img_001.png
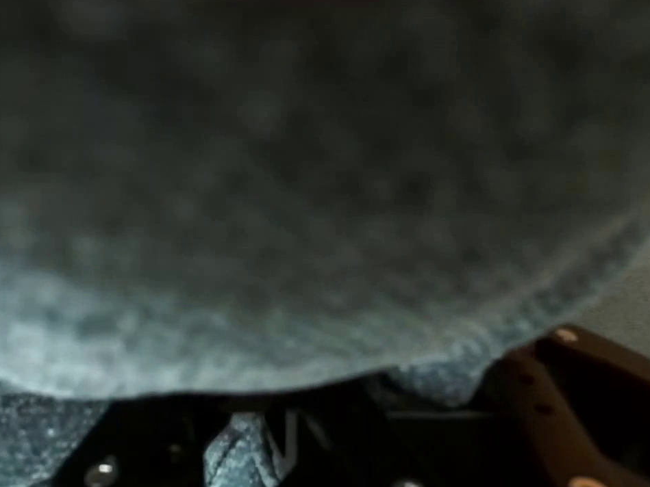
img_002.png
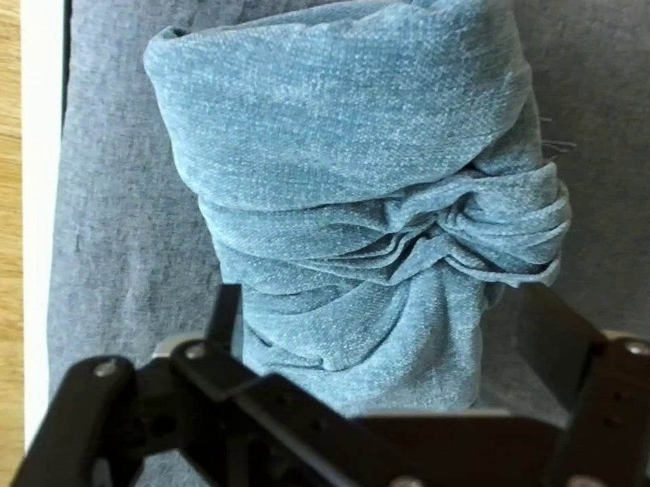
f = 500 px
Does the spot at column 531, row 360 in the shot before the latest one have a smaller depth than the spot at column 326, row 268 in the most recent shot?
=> yes
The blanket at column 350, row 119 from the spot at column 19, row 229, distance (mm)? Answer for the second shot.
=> 892 mm
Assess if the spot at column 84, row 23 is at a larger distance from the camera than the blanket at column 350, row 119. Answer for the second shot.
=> yes
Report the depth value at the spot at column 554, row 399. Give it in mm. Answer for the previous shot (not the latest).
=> 95 mm
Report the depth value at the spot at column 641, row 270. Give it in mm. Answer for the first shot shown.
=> 755 mm
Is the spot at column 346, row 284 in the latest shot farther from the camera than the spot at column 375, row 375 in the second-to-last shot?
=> yes
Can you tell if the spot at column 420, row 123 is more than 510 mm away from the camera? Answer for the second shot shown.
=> no
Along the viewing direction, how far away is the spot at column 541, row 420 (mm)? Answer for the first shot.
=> 87 mm
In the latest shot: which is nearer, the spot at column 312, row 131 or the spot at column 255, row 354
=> the spot at column 312, row 131
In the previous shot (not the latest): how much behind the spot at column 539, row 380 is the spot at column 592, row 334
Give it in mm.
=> 23 mm
